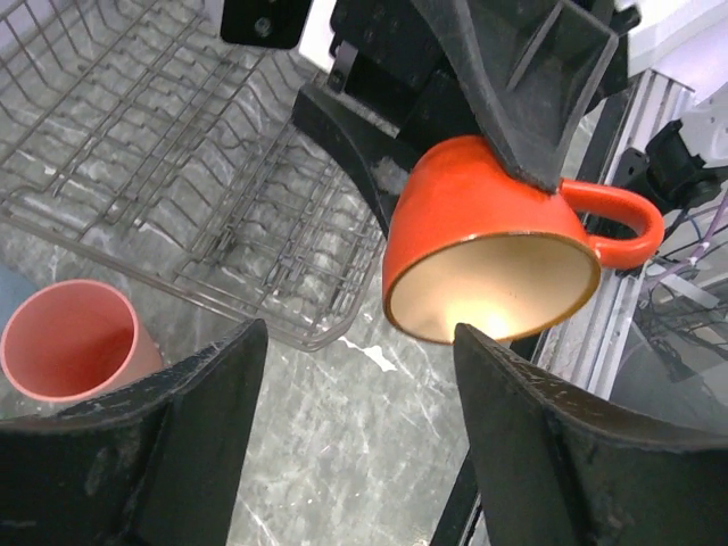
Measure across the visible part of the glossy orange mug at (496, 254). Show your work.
Real size ~ 6.4 cm
Edge pixels: (392, 216), (594, 290)
Apparent size = sqrt((594 - 392)**2 + (290 - 216)**2) = 215 px
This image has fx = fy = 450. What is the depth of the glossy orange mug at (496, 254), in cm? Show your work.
Distance from the camera = focal length * real size / apparent size = 450 * 6.4 / 215 = 13.4 cm
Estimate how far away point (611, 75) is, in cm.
28.1
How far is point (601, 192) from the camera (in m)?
0.133
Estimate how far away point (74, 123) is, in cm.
51.2
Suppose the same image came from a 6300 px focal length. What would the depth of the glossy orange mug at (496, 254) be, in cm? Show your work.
Distance from the camera = focal length * real size / apparent size = 6300 * 6.4 / 215 = 187.5 cm
